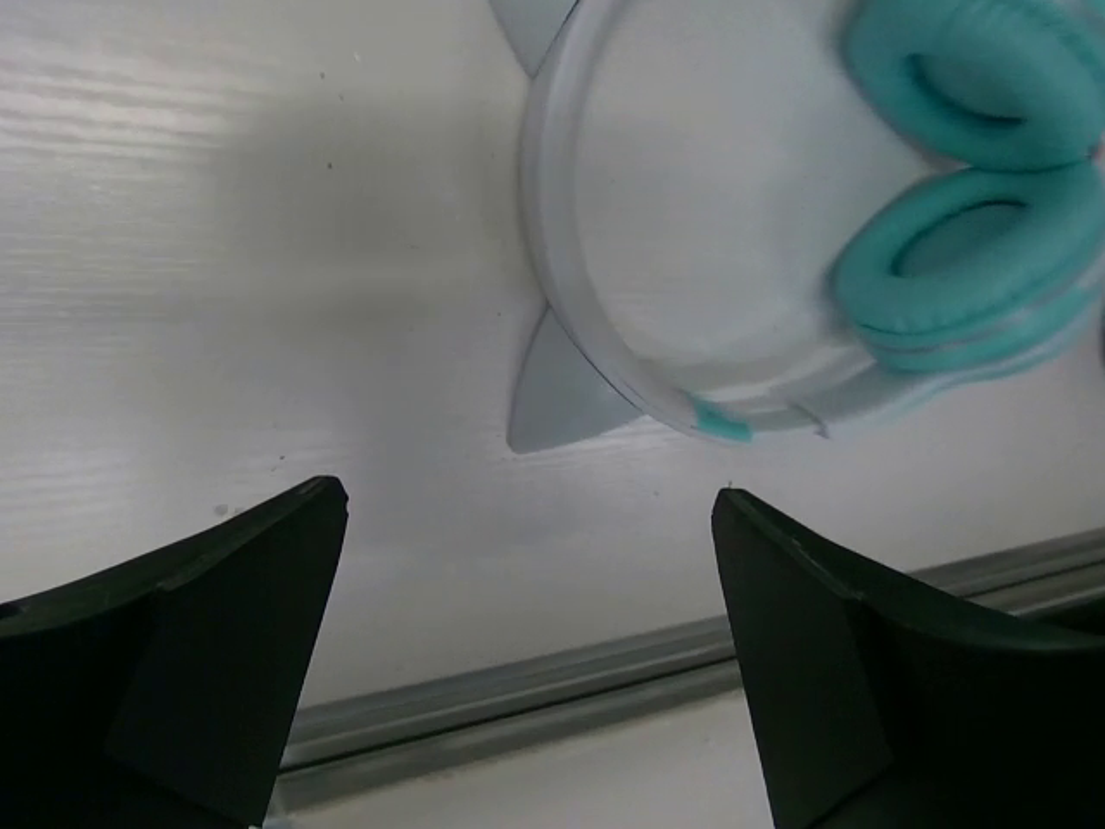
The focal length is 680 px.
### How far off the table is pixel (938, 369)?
about 56 mm

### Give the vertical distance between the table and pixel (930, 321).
about 58 mm

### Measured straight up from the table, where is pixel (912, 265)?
about 37 mm

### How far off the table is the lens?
about 216 mm

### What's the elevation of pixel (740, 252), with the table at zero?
about 0 mm

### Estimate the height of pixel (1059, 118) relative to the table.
about 67 mm

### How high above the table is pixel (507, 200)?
about 0 mm

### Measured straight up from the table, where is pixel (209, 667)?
about 129 mm

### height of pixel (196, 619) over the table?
about 130 mm

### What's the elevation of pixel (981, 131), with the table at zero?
about 41 mm

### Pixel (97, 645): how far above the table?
about 144 mm

